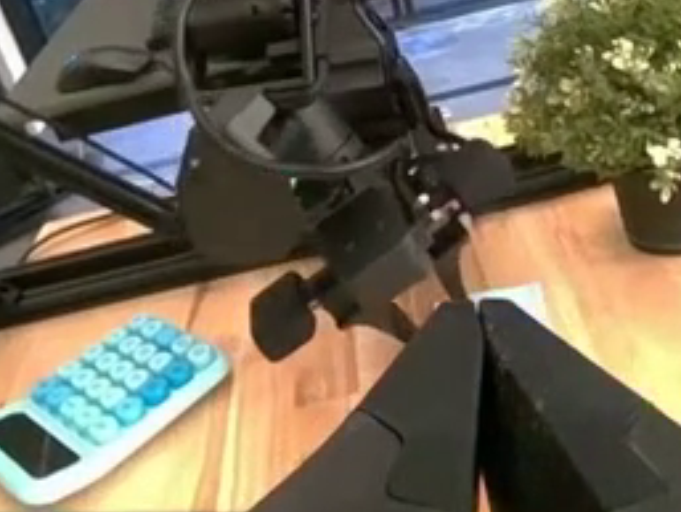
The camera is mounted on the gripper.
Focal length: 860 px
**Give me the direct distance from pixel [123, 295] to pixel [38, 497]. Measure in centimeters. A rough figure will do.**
Around 24 centimeters.

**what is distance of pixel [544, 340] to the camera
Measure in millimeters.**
Around 91 millimeters.

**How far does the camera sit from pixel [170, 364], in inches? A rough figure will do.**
Around 24 inches.

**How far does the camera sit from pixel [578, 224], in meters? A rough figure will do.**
Around 0.66 meters.

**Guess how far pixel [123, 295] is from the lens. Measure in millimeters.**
Around 742 millimeters.

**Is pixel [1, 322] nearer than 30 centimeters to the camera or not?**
No.

